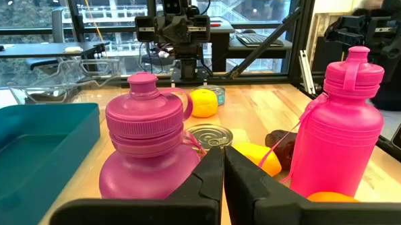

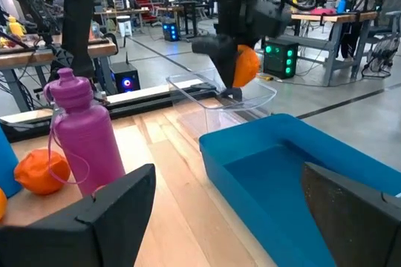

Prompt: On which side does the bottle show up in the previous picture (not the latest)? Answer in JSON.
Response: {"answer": "right"}

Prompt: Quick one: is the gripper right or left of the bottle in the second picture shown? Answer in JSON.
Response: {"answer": "right"}

